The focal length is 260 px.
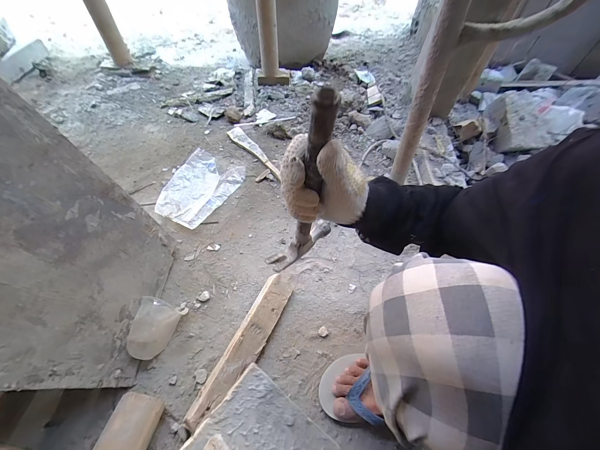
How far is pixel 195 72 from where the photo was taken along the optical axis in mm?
1145

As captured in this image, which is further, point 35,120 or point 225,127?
point 225,127

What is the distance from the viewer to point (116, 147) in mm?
837

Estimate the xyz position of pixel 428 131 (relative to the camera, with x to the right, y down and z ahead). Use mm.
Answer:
(404, -293, 807)

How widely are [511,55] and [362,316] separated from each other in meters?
1.10

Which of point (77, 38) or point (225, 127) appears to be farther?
point (77, 38)

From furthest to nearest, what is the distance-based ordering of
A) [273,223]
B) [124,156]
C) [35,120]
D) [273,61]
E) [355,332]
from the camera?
1. [273,61]
2. [124,156]
3. [273,223]
4. [355,332]
5. [35,120]

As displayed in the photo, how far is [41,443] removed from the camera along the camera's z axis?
42.4 cm

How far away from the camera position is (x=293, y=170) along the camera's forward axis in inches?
9.61

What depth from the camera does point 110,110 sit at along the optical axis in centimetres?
94.0

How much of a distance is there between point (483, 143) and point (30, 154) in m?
1.05

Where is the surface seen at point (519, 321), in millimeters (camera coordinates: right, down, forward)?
(131, 58, 152)

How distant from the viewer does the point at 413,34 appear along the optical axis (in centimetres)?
130.9

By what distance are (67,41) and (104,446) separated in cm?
201.1

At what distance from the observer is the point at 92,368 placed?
0.39m

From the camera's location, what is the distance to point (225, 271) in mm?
604

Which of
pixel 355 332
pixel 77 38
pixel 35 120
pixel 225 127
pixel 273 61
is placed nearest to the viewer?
pixel 35 120

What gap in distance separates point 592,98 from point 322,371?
1.18 metres

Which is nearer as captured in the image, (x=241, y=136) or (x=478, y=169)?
(x=478, y=169)

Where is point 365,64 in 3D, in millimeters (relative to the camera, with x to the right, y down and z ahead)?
(312, -768, 1228)

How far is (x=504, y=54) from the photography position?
933mm

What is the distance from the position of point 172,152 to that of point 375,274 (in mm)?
728

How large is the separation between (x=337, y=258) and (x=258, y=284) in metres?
0.20
